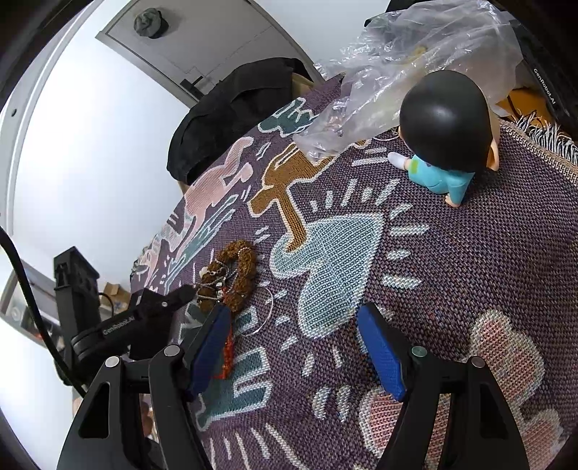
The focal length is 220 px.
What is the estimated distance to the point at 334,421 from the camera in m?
0.110

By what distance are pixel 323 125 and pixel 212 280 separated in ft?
0.747

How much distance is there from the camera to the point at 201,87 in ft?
3.786

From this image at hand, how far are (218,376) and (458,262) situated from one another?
229 mm

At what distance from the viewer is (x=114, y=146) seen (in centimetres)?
116.8

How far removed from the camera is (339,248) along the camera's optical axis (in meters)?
0.177

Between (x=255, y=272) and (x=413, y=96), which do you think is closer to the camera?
(x=413, y=96)

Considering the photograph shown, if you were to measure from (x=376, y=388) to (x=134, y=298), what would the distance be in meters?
0.426

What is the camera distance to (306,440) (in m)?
0.113

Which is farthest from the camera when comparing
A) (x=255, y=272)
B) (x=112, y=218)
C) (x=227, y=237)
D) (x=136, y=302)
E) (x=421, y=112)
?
(x=112, y=218)

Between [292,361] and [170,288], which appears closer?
[292,361]

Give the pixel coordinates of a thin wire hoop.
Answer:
(265, 315)

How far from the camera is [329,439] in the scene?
105 millimetres

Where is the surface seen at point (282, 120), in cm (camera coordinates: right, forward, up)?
(-1.9, 36.7, 23.9)

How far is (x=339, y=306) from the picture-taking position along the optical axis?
154mm

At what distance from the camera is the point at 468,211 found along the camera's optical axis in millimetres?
116

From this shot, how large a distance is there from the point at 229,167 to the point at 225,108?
0.267 m

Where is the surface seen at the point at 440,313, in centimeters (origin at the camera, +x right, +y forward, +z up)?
(8.6, 10.5, -3.7)
